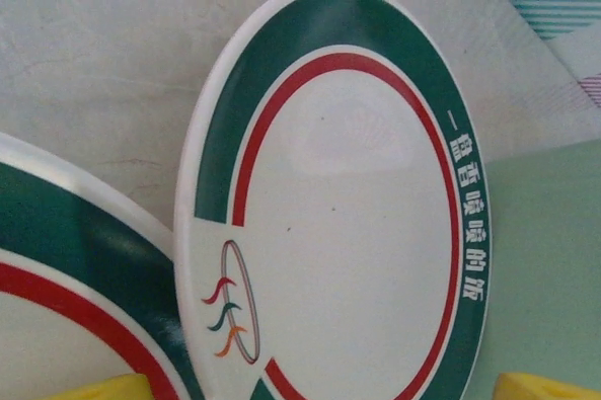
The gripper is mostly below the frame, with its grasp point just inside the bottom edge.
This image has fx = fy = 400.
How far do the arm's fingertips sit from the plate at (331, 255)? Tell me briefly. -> My estimate: 0.07 m.
